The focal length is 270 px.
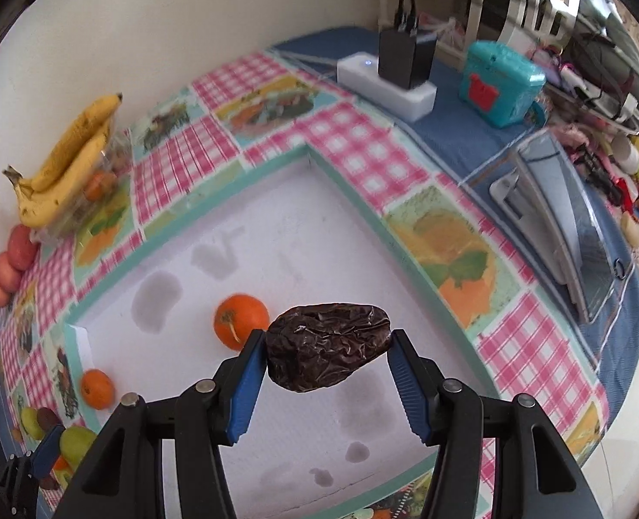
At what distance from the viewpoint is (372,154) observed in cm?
21.6

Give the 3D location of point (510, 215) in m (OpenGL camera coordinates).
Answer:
(0.165, 0.040, -0.184)

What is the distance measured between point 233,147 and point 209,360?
193 millimetres

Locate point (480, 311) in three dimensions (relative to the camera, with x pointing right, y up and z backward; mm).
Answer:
(113, -36, -160)

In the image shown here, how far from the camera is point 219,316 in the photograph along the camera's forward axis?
5.83 inches

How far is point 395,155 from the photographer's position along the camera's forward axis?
214 millimetres

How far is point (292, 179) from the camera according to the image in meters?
0.212

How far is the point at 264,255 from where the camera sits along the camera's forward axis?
191 mm

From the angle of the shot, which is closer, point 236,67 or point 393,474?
point 393,474

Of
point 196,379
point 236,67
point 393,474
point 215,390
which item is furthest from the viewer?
point 236,67

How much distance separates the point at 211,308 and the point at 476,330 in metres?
0.191

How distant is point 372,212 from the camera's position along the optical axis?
0.537 feet

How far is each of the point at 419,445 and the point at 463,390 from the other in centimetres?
10.7

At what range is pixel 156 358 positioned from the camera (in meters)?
0.171

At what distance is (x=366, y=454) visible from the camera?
13.4 centimetres

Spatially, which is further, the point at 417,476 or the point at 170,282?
the point at 170,282

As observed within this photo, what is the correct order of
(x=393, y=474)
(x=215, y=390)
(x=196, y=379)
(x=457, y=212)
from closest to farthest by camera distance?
(x=215, y=390) → (x=393, y=474) → (x=196, y=379) → (x=457, y=212)

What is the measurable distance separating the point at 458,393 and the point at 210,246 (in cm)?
19.4

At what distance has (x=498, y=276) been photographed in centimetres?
16.7

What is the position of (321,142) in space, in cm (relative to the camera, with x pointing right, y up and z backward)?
(0.1, 10.5, -22.2)

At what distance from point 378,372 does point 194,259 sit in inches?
6.36

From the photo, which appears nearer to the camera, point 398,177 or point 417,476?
point 417,476

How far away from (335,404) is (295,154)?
181 millimetres
